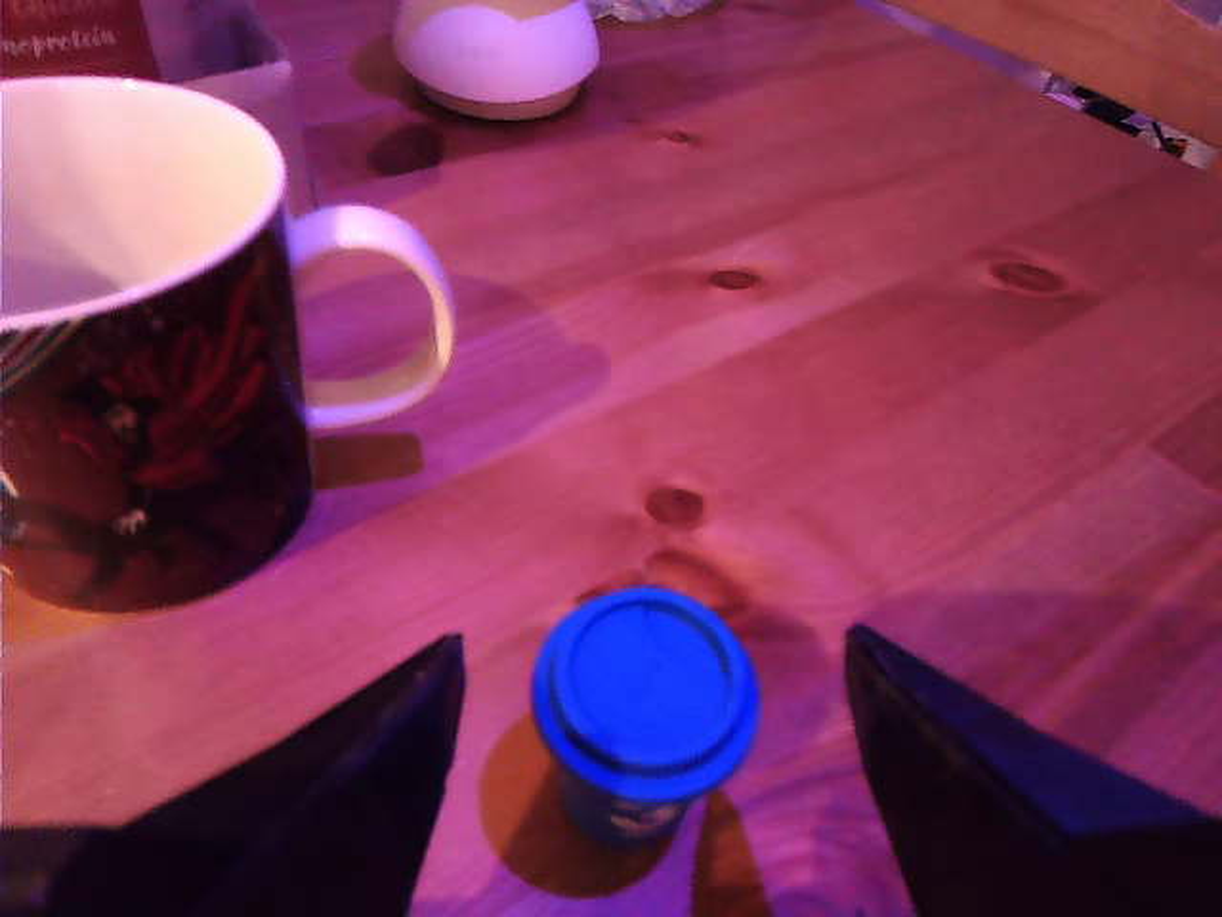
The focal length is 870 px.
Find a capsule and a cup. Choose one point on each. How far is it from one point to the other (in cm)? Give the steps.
Capsule: at (644, 703), depth ≈ 13.2 cm
Cup: at (134, 354), depth ≈ 13.6 cm
Offset across the image ≈ 9.6 cm
Depth offset = 13.6 − 13.2 = 0.4 cm
Distance = √(offset across the image² + depth offset²) = √(9.6² + 0.4²) = 9.6 cm
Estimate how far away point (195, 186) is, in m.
0.181
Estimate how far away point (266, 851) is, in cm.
7.8
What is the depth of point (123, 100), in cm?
17.4
